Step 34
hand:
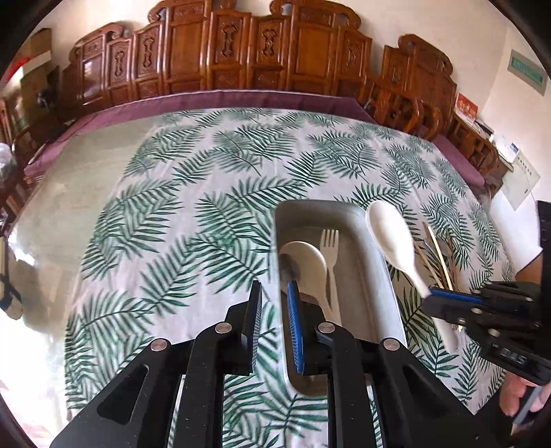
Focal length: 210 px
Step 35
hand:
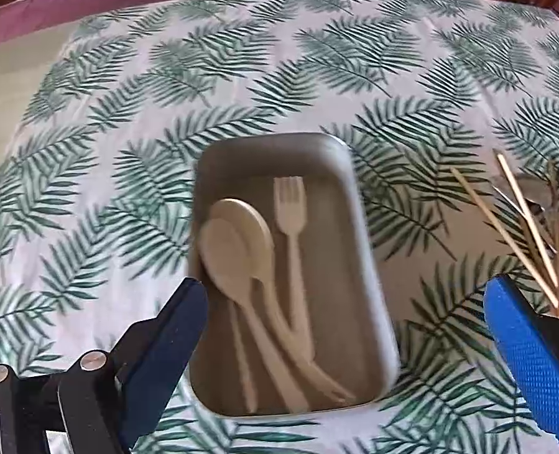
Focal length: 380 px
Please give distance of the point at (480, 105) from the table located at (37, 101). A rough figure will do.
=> 589mm
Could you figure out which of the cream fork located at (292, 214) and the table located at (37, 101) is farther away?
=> The table
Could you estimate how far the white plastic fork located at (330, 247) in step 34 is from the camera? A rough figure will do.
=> 264mm
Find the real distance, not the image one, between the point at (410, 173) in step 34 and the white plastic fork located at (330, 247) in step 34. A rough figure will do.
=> 353mm
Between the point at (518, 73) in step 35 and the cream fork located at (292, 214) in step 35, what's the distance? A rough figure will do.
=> 402mm
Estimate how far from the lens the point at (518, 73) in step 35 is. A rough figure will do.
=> 433mm
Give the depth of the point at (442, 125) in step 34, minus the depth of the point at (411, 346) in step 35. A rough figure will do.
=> 348mm
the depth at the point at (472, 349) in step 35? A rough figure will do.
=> 251mm
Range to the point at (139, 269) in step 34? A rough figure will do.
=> 230mm
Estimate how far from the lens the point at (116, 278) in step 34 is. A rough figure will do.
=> 216mm
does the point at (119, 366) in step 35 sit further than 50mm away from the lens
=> Yes
